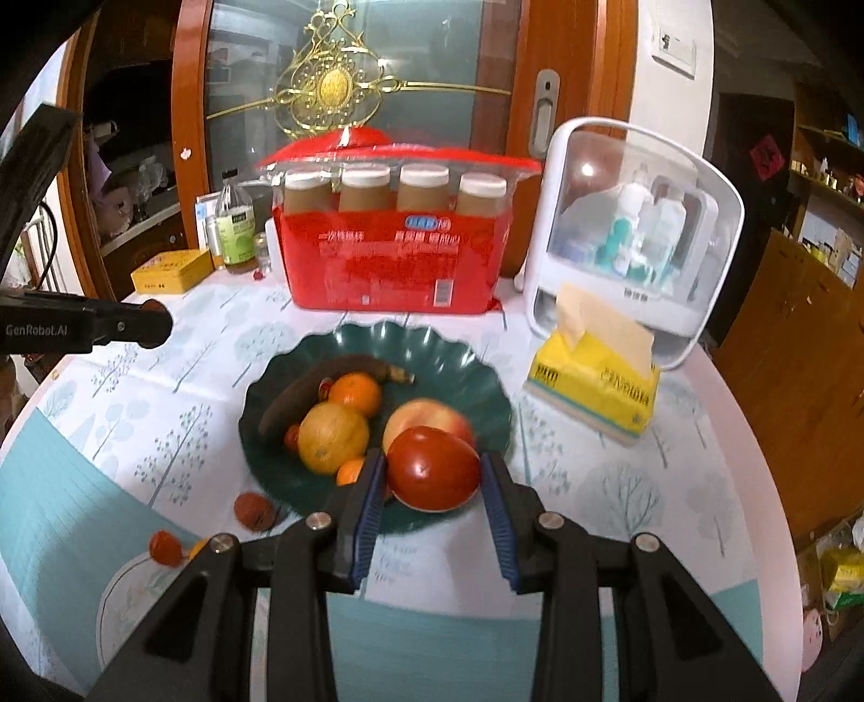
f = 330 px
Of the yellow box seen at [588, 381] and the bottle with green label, the yellow box is less tall.
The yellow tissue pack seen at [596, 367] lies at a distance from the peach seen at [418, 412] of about 18.1 centimetres.
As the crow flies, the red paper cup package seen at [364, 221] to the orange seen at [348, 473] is 26.9 centimetres.
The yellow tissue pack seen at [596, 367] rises 8.7 centimetres from the table.
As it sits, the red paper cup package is 22.3 centimetres tall.
